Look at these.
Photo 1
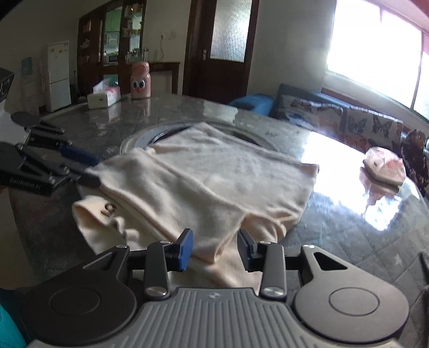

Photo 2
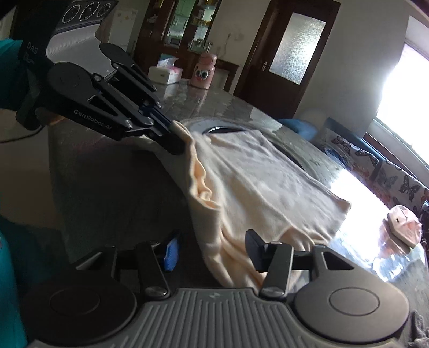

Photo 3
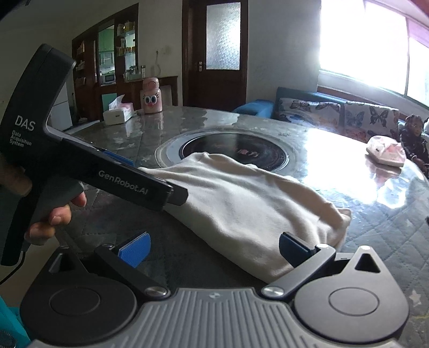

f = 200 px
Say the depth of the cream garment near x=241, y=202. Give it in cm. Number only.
23.4
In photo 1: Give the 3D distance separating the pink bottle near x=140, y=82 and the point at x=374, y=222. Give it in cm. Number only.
81.4
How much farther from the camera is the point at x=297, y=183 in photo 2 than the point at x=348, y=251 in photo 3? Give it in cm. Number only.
15.8
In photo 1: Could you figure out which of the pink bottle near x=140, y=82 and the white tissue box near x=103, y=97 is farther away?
pink bottle
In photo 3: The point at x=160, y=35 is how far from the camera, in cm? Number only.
205.6
